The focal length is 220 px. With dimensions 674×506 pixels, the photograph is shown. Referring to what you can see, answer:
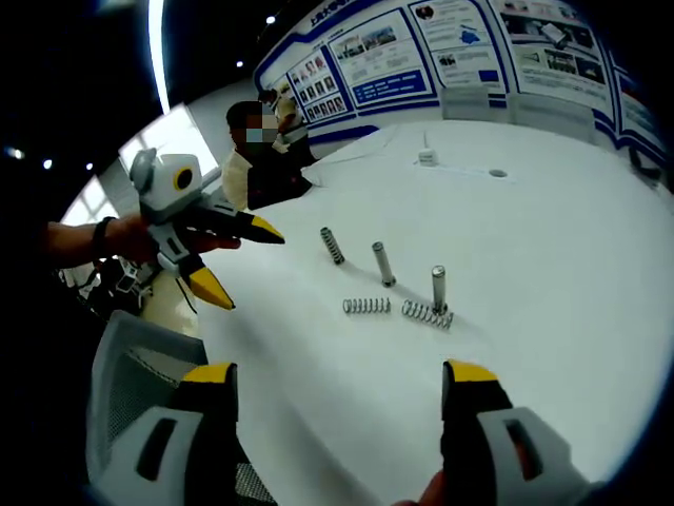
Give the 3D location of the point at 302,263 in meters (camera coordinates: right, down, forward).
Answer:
(-0.060, 0.003, 0.345)

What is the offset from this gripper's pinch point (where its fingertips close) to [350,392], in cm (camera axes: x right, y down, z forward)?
(0.4, 5.6, 4.8)

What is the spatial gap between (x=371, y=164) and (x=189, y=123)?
14.873 ft

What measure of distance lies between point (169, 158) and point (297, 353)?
0.824ft

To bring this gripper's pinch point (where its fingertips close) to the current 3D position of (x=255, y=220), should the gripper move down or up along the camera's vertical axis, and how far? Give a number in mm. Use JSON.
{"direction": "up", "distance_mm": 110}

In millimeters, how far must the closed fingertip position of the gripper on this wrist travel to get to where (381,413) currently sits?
75

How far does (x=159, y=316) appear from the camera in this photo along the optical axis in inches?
78.79

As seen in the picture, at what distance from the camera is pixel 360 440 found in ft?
0.447

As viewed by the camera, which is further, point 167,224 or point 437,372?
point 167,224

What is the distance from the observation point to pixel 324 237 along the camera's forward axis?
0.284 meters

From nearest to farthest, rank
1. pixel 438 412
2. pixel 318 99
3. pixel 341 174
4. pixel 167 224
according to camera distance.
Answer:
pixel 438 412 → pixel 167 224 → pixel 341 174 → pixel 318 99

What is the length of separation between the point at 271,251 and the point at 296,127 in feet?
7.451

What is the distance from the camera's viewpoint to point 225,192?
2.699 feet

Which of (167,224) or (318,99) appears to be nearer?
(167,224)

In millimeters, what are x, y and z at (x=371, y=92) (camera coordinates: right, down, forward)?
(357, -1984, 2034)

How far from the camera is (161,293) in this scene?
245.4cm

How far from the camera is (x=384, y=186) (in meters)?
0.447

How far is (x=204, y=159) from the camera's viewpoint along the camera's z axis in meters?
3.422

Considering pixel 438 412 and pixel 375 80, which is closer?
pixel 438 412

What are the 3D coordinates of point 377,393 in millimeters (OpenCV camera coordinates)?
(32, 114, 164)

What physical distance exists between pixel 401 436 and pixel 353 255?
0.781 feet

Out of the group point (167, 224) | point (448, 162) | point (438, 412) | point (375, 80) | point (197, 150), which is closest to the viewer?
point (438, 412)

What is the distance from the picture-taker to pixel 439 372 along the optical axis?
0.517 feet

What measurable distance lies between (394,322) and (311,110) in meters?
3.737

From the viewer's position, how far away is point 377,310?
0.756 feet

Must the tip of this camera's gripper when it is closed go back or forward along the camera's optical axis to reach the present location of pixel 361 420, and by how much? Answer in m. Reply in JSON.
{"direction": "forward", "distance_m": 0.025}

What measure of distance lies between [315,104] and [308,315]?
357.1 cm
